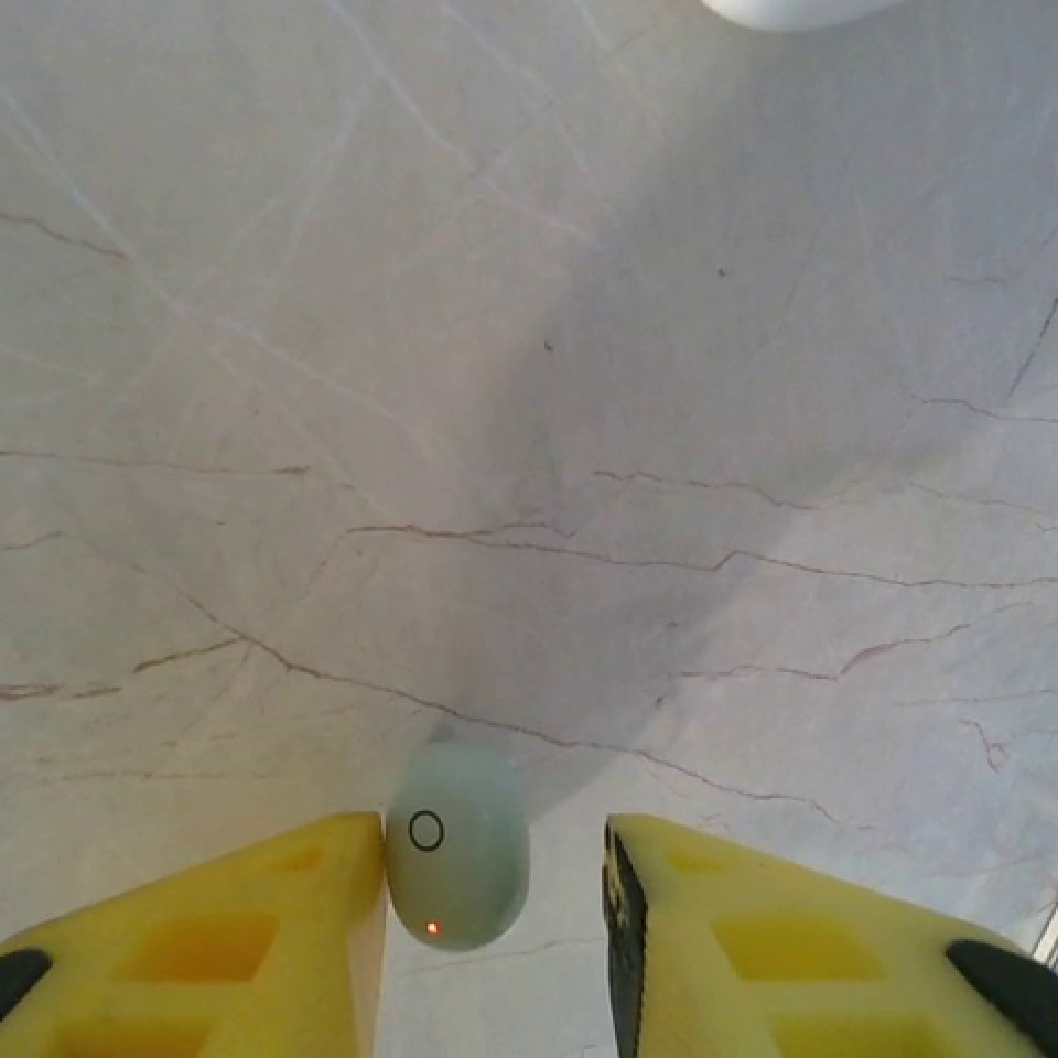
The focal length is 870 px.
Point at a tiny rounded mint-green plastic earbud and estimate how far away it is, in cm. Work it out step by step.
Location: (455, 821)
Edges: (457, 743), (457, 948)
Span in the image = 948 - 743 = 205 px
Physical span ≈ 2.1 cm
Distance from the camera = focal length * physical span / span in the image = 870 * 2.1 / 205 = 8.9 cm
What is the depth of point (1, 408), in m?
0.07
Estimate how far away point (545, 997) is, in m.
0.12
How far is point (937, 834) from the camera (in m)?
0.16
